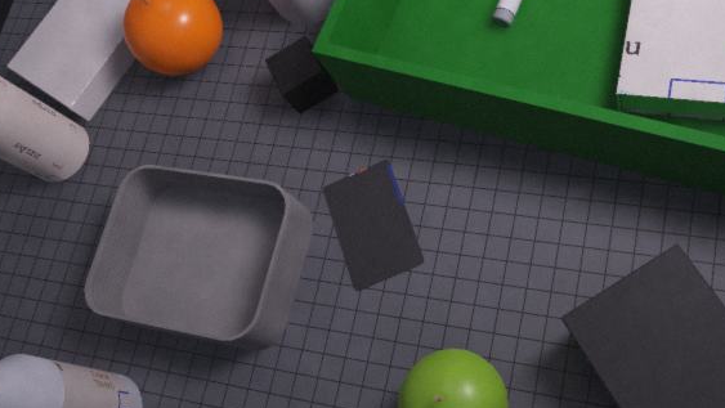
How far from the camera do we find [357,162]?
0.611 meters

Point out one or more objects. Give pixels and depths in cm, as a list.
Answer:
- block (300, 76): 60.9 cm
- bottle (41, 403): 51.6 cm

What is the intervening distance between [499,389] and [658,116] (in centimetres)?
21.5

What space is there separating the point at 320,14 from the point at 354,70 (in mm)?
112

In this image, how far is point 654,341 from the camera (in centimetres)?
44.8

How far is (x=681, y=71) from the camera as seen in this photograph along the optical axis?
1.689 feet

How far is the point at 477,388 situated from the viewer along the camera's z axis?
47.3 cm

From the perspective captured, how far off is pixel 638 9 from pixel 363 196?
9.16 inches

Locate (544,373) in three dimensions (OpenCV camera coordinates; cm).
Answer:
(11.5, 10.8, 51.6)

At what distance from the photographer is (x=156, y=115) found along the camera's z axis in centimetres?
68.9

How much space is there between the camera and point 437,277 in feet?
1.841

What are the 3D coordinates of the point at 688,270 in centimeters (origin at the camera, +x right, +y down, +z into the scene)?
(18.5, 3.8, 45.4)

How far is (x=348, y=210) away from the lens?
1.968ft

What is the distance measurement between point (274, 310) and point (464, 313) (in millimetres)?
129

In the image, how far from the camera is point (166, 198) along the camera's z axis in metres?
0.655
